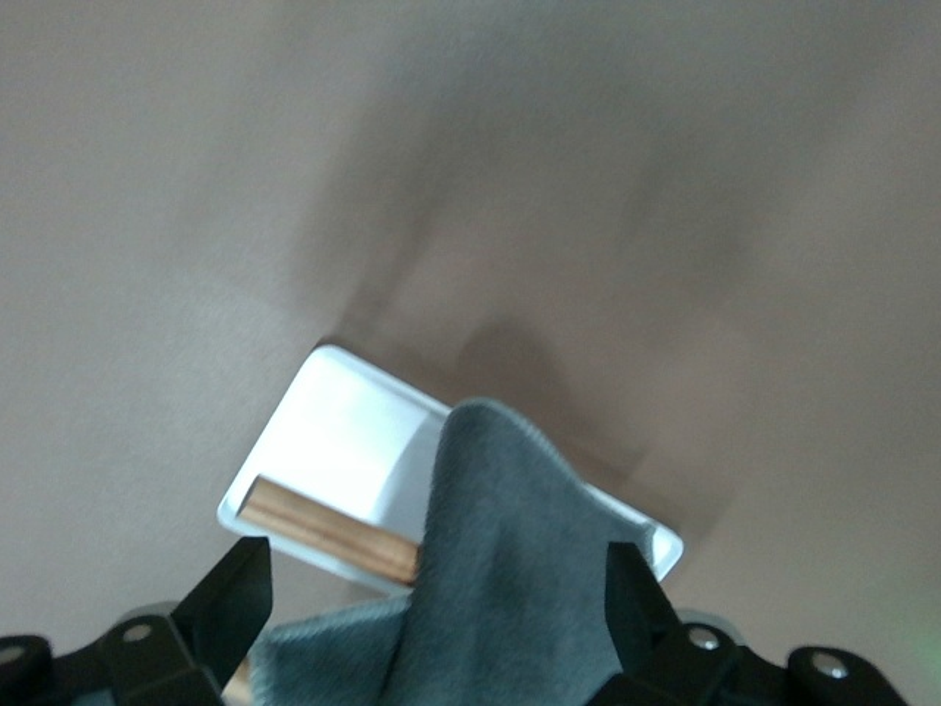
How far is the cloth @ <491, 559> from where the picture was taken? 19.7 cm
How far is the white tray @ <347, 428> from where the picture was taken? 27.6 cm
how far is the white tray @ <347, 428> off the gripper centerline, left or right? left by 5.1 cm
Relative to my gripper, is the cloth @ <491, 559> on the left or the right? right
